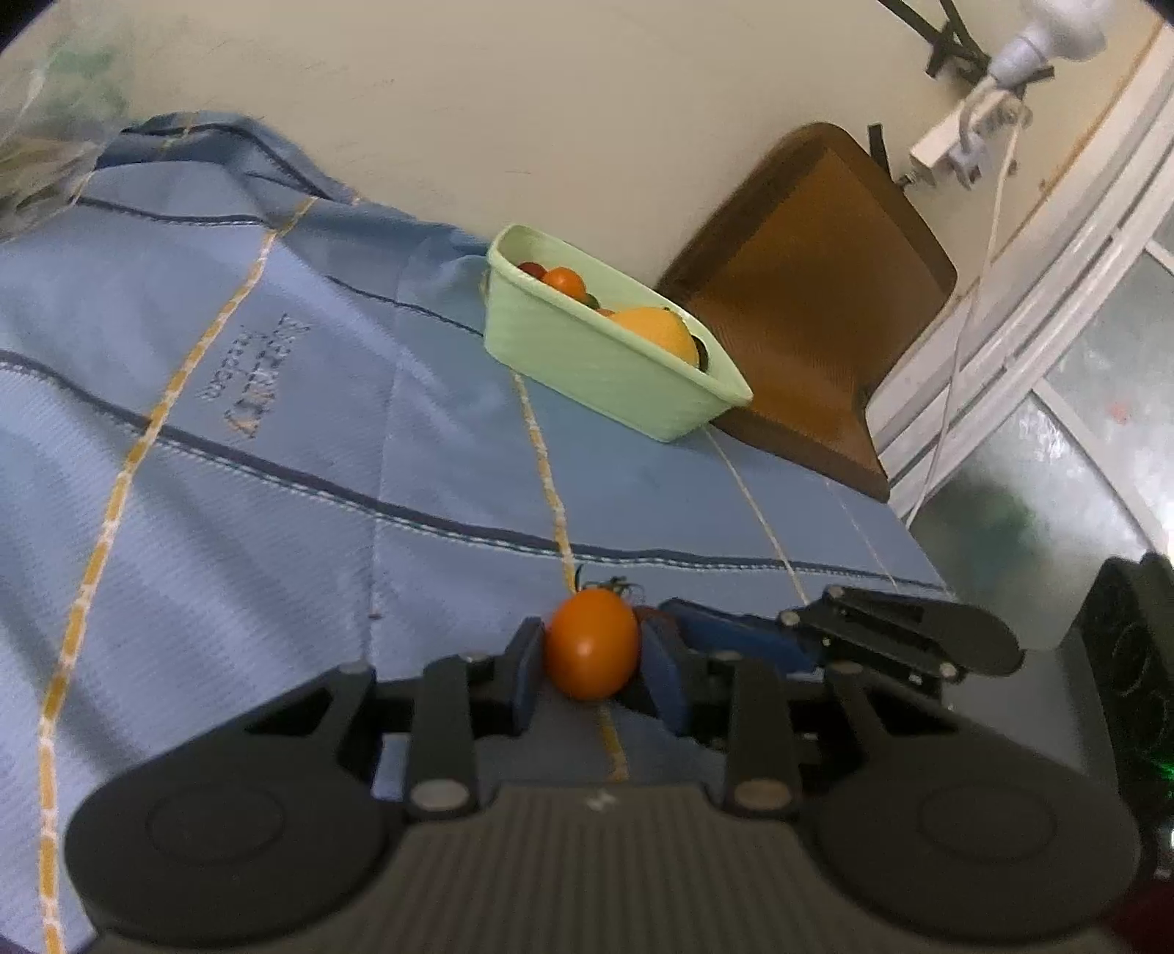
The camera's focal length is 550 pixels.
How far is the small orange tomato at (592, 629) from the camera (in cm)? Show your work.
Actual span ≈ 3.2 cm
Opposite edges: (592, 588), (592, 701)
Span in pixels = 701 − 588 = 113 px
Depth = focal length × actual span ÷ span in pixels = 550 × 3.2 ÷ 113 = 15.6 cm
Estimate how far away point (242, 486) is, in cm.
14.4
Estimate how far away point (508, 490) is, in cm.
21.5
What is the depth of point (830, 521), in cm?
40.6
